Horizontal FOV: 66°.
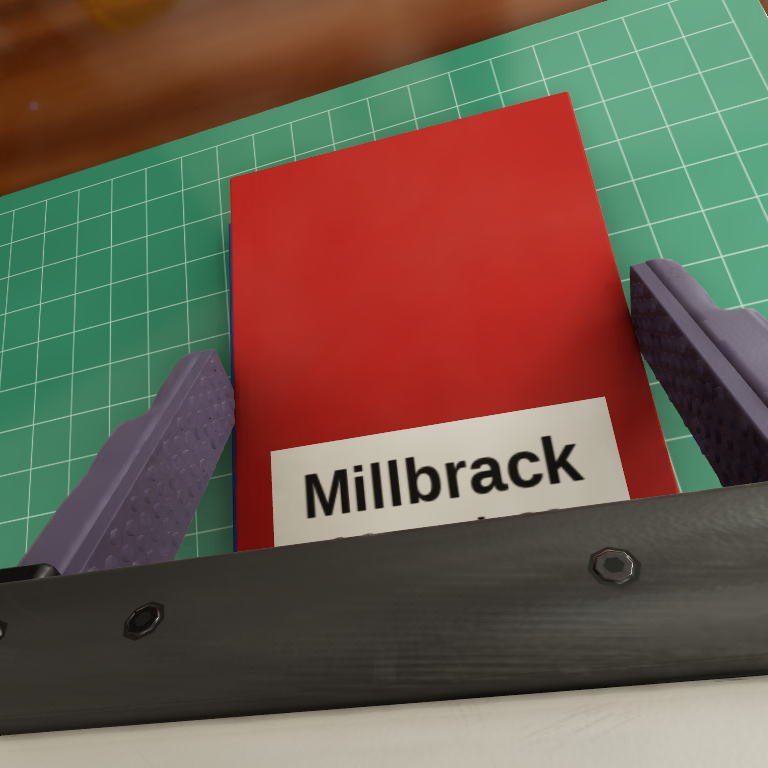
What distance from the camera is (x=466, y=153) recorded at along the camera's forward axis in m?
0.168

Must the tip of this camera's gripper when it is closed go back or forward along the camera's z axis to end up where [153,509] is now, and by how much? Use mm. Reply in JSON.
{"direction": "back", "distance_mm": 35}

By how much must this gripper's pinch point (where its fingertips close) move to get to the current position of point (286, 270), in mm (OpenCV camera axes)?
(-37, -22, 18)

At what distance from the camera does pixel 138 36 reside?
27.9cm

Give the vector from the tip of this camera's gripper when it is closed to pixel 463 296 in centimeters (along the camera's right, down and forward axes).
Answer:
(1.2, -1.2, 0.3)

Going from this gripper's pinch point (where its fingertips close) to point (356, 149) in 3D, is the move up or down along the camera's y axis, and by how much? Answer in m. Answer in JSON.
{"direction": "up", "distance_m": 0.060}

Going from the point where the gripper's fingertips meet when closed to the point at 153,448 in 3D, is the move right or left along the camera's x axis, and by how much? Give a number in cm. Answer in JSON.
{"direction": "left", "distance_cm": 5.6}

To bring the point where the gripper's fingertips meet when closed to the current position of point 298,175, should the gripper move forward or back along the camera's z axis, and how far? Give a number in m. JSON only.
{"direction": "forward", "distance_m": 0.028}

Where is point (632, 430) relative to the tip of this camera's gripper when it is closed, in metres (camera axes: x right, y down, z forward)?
(0.048, 0.021, -0.018)

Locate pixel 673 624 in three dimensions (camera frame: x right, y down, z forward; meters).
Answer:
(0.025, 0.021, 0.051)

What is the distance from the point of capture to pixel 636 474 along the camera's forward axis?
0.131 meters

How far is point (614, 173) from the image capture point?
0.640 feet

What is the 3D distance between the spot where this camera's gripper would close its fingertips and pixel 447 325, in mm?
9

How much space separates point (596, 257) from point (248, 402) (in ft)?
0.323

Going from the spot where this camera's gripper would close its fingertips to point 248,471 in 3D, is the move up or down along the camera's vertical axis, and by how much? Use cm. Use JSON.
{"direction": "down", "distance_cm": 3.3}

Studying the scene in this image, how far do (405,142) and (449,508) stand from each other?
108 millimetres

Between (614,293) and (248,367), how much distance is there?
0.321ft

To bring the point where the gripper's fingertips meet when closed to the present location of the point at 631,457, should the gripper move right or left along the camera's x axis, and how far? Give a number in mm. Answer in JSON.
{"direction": "right", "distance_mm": 47}

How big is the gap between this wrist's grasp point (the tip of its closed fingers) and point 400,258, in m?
0.026

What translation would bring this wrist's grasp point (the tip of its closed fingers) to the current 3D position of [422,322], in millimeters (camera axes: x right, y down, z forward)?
(2, -5, 3)
